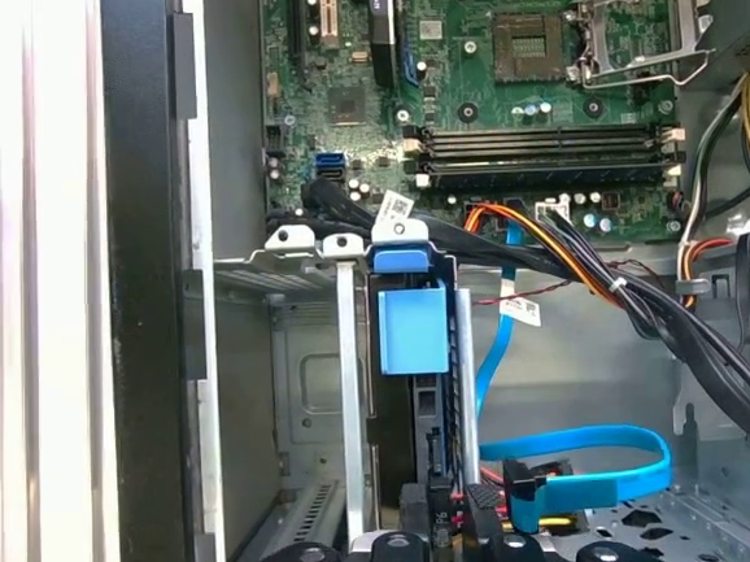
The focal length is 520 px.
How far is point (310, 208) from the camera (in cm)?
27.7
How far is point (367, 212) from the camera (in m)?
0.243
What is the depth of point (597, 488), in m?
0.160
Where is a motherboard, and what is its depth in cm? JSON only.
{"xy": [445, 99], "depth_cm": 30.6}
